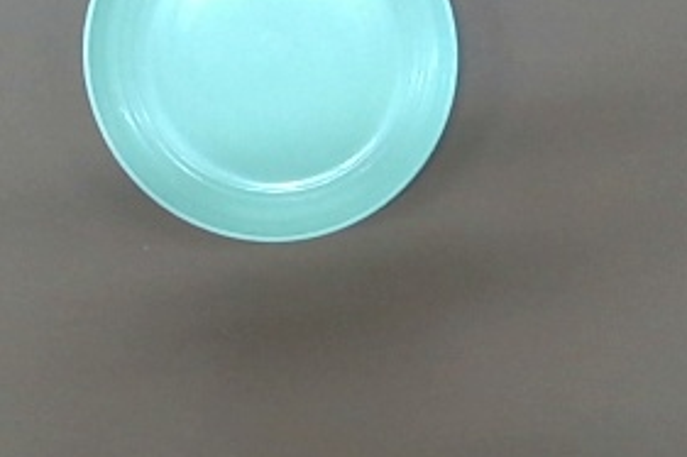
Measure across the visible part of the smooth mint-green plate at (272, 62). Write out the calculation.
Actual size ≈ 19.7 cm
Edge pixels: (84, 54), (455, 54)
Size in the image = 455 − 84 = 371 px
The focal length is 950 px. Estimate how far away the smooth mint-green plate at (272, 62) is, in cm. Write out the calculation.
Distance = focal length × actual size ÷ size in the image = 950 × 19.7 ÷ 371 = 50.4 cm
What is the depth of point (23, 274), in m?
0.550
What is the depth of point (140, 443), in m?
0.569
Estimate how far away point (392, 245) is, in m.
0.544
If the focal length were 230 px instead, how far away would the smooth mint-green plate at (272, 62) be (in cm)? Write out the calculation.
Distance = focal length × actual size ÷ size in the image = 230 × 19.7 ÷ 371 = 12.2 cm
